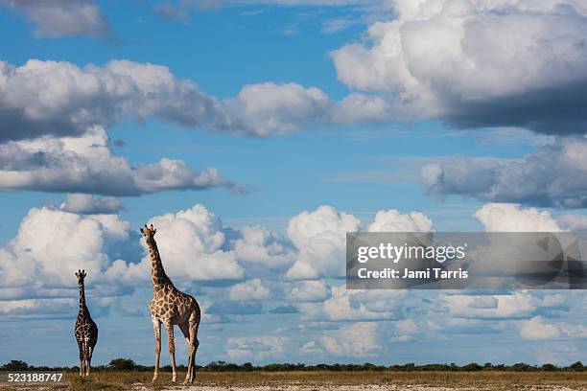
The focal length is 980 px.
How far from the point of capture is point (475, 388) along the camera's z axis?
49.0m

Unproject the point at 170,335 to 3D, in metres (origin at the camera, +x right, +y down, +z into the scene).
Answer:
(-6.61, 7.53, 52.34)

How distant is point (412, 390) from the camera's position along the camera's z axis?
4750 centimetres

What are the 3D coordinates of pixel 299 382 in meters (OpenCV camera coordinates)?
(0.35, 10.65, 55.47)

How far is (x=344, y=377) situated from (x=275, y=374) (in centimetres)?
1106

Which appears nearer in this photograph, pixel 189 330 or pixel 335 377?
pixel 189 330

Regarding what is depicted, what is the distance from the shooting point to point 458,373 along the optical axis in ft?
260

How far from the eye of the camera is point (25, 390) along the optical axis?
4791 centimetres

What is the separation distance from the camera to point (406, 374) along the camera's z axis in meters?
77.6

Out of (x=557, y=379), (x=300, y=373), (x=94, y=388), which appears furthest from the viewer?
(x=300, y=373)

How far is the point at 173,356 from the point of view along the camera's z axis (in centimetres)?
5194

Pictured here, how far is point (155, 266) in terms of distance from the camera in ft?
176

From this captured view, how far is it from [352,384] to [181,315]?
9945mm

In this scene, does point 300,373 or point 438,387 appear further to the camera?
point 300,373

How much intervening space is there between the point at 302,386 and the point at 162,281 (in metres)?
9.82

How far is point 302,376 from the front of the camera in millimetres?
71125

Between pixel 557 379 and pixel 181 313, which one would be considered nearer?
pixel 181 313

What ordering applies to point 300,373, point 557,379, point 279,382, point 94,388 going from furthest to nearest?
point 300,373 → point 557,379 → point 279,382 → point 94,388

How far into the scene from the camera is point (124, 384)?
49906 millimetres

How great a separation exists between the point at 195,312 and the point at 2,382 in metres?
12.8

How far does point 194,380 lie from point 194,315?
138 inches

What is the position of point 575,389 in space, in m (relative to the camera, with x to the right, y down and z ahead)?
(14.26, 9.84, 49.47)

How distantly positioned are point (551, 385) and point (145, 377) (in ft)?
78.7
